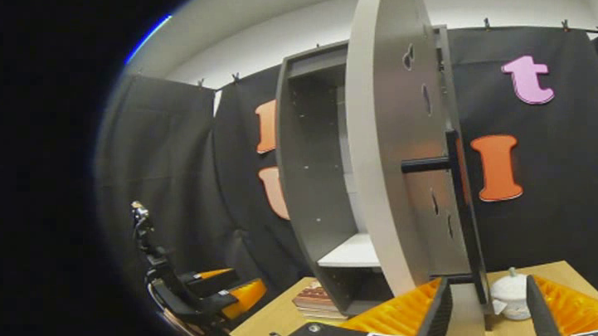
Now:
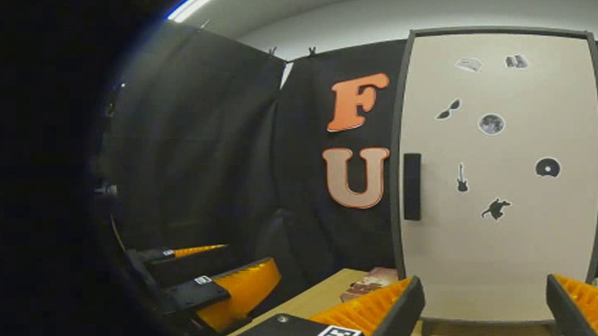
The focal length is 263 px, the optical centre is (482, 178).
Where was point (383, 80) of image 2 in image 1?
hidden
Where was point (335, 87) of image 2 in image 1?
[258, 110]
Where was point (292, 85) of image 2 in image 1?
[223, 112]
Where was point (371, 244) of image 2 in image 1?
hidden
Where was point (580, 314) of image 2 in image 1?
on the gripper
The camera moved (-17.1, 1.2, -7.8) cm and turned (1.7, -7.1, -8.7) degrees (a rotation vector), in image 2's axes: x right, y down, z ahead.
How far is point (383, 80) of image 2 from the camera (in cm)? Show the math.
Match in image 1: hidden, so can't triangulate
Depth by eye ≈ 112.3 cm
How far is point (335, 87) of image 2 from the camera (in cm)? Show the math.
Match in image 1: (258, 110)
Lens distortion: too large to triangulate
Depth by eye ≈ 112.9 cm
